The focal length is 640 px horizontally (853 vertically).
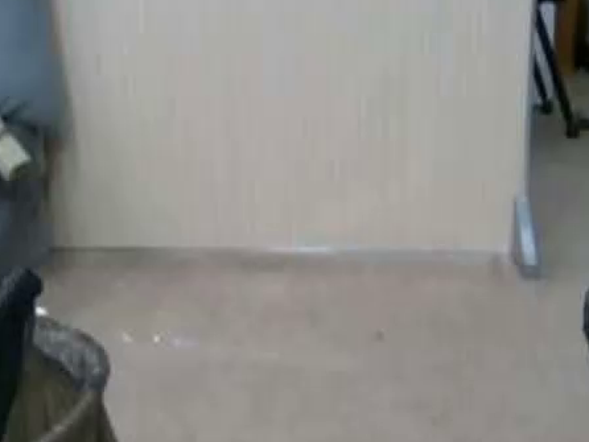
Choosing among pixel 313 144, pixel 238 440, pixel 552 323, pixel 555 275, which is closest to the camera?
pixel 238 440

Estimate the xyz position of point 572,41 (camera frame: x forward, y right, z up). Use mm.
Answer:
(3763, 1543, 739)

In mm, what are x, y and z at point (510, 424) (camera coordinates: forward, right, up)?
(984, 331, -235)

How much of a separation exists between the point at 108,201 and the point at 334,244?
0.61m

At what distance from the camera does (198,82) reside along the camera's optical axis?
5.336 feet

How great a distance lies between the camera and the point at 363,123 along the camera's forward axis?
1586 mm

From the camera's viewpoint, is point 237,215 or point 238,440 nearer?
point 238,440

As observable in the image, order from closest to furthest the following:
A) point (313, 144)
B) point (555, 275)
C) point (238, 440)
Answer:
point (238, 440) → point (555, 275) → point (313, 144)

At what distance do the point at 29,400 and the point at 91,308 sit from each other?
0.78 m

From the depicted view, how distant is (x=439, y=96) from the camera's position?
1.55 meters

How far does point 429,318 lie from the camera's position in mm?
1314

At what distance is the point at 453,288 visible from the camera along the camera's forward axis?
4.711 feet

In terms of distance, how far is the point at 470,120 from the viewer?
1550mm

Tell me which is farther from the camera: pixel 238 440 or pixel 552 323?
pixel 552 323

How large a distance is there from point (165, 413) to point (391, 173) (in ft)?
2.55

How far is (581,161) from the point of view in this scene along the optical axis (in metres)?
2.29

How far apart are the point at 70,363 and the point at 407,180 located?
3.629 feet

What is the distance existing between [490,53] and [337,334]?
2.040 ft

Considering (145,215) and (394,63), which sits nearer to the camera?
(394,63)

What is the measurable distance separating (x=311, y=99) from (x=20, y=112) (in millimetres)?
710

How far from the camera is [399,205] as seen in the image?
1.61 m

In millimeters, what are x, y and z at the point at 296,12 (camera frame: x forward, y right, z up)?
(1559, 1, 361)

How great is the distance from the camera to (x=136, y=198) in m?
1.71
